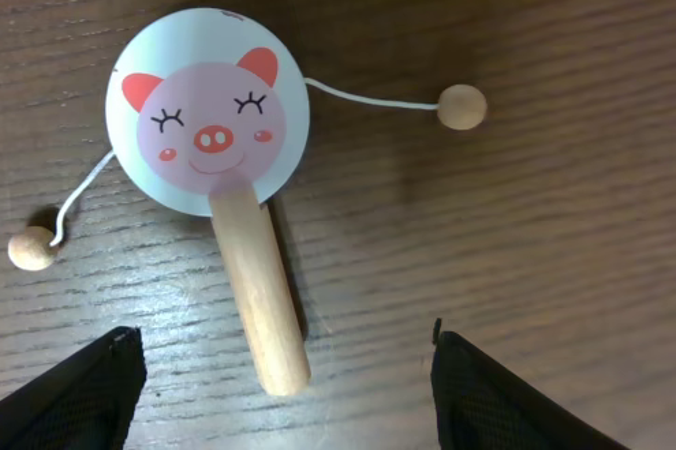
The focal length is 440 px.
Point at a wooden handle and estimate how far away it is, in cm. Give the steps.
Position in the image: (242, 222)
Edge pixels: (233, 191), (287, 394)
Span in pixels = √((287 - 233)² + (394 - 191)²) = 210 px
Physical span ≈ 5.8 cm
Distance = focal length · physical span / span in pixels = 440 · 5.8 / 210 = 12.2 cm
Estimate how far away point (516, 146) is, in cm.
12.1
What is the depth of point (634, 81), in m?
0.117
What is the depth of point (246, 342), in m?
0.133
